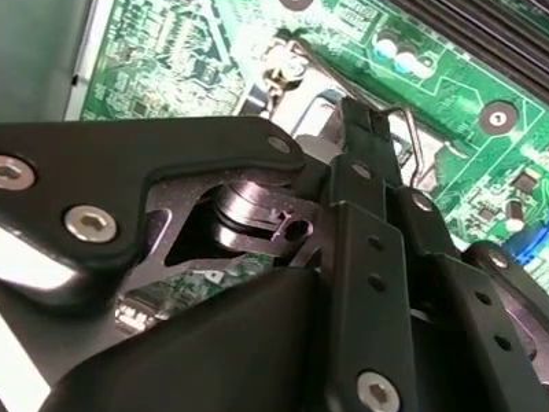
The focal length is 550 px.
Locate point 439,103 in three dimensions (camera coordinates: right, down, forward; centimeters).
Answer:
(5.3, -3.3, 17.5)

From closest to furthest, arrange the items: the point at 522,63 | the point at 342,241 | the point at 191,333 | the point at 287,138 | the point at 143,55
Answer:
the point at 191,333, the point at 342,241, the point at 287,138, the point at 522,63, the point at 143,55

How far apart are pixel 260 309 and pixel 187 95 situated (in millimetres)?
126

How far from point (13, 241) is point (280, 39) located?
121 mm

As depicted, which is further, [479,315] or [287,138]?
[287,138]

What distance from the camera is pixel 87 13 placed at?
0.636ft

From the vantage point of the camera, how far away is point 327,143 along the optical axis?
0.482 feet

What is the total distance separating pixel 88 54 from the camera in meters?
0.199

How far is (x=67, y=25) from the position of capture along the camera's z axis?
0.609 feet

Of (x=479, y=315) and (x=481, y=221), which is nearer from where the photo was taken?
(x=479, y=315)

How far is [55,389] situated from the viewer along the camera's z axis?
63mm

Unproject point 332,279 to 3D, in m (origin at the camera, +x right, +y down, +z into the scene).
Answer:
(0.009, 0.012, 0.087)

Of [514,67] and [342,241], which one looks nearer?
[342,241]

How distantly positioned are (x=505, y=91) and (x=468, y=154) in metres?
0.024

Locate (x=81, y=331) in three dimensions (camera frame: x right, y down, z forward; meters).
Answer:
(-0.027, 0.018, 0.076)

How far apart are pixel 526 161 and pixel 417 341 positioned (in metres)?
0.110

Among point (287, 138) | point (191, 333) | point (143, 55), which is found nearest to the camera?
point (191, 333)

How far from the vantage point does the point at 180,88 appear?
0.631 feet

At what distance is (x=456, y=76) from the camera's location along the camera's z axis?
0.169 metres

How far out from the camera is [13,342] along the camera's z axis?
0.235ft

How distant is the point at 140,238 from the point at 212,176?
27 mm

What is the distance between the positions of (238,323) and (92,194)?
0.095ft

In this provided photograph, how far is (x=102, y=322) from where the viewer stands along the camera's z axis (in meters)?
0.079
